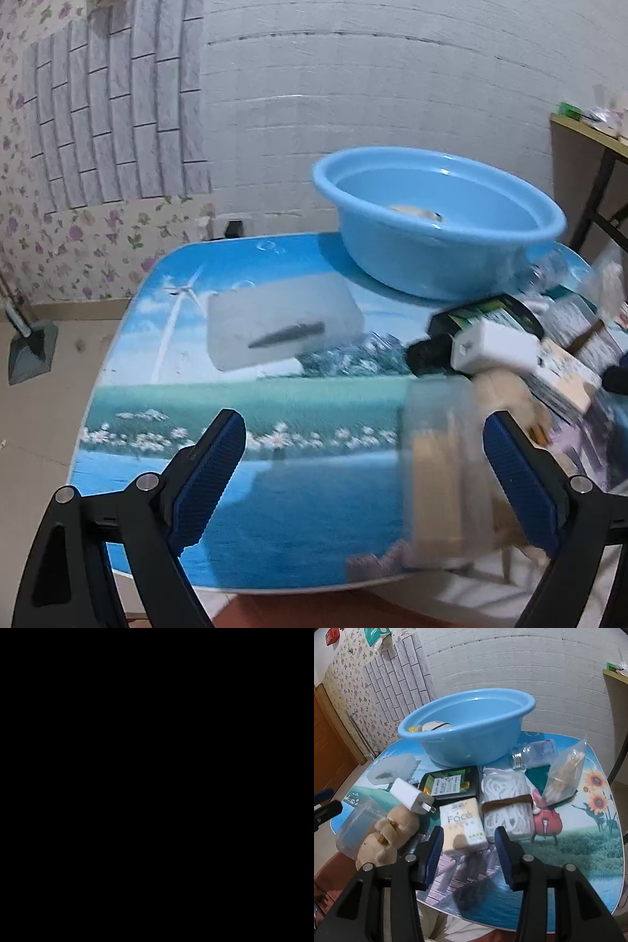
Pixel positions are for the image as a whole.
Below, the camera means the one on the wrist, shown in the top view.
**please estimate depth for the frosted plastic box at (280,325)
Answer in centimeters.**
22.3 centimetres or so.

**What would a ruler say the frosted plastic box at (280,325) is, lengthwise? Answer in centimeters.**
I make the frosted plastic box at (280,325) about 11.2 centimetres.

